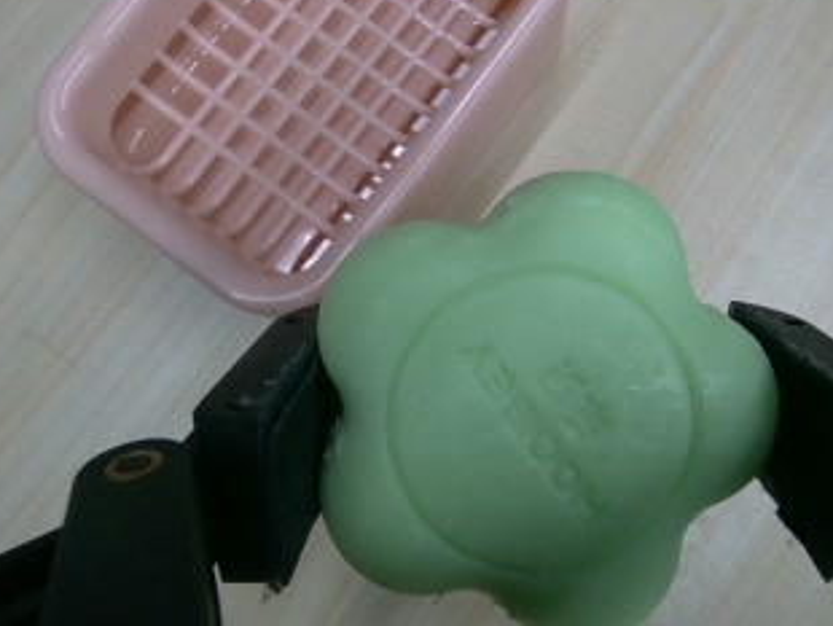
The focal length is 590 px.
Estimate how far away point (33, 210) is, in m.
0.162
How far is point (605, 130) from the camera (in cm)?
16.7
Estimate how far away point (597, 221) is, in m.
0.073
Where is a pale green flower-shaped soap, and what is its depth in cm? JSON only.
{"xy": [560, 393], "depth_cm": 6.9}
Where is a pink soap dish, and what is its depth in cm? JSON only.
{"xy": [267, 108], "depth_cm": 15.4}
